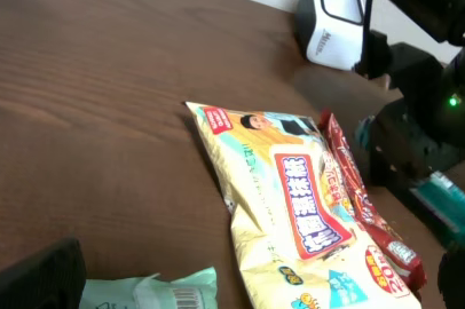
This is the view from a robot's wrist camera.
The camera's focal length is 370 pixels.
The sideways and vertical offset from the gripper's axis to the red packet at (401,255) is 10.6 centimeters right and 13.6 centimeters down.
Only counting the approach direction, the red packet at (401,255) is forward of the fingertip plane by 13.7 centimeters.
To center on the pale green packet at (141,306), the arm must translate left.
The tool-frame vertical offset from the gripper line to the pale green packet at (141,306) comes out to 9.5 centimeters down.
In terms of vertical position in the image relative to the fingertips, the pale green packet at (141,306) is further down.
